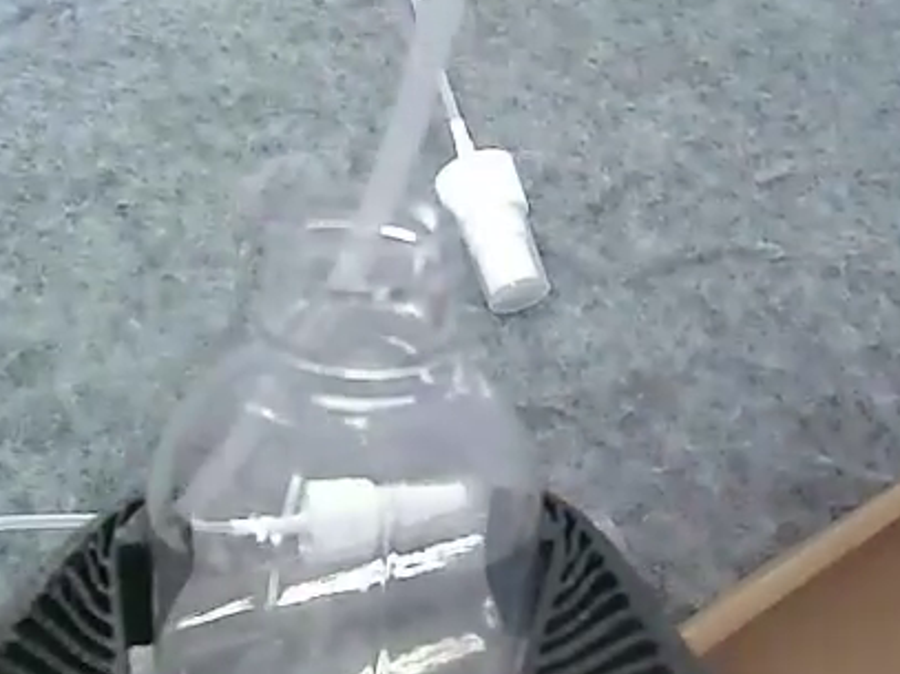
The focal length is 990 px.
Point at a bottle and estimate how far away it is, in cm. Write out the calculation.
Location: (326, 580)
Endpoints: (153, 543), (535, 547)
Span in the image = sqrt((535 - 153)^2 + (547 - 543)^2) = 382 px
Real span: about 4.8 cm
Distance from the camera = focal length * real span / span in the image = 990 * 4.8 / 382 = 12.4 cm
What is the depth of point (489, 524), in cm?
12.6
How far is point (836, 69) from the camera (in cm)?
33.5
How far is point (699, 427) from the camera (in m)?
0.267
